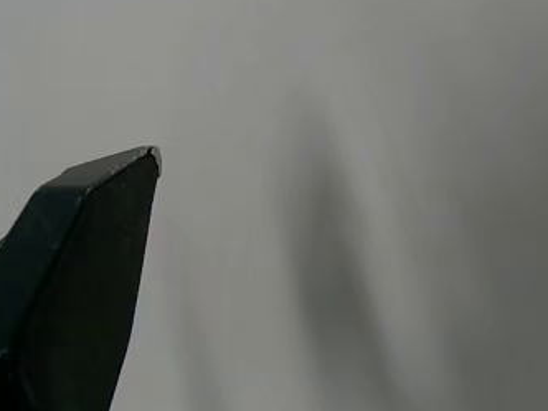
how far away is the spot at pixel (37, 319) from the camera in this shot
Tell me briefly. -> 6.6 cm from the camera.
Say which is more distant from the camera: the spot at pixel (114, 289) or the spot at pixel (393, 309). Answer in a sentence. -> It would be the spot at pixel (393, 309).
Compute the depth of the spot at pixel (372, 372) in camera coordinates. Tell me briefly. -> 16.1 cm.
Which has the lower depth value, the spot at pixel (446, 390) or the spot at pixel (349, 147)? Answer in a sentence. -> I'd say the spot at pixel (446, 390).
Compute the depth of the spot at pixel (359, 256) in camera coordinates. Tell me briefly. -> 17.1 cm, roughly.
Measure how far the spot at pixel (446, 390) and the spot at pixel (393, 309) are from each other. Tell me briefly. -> Close to 2.3 cm.
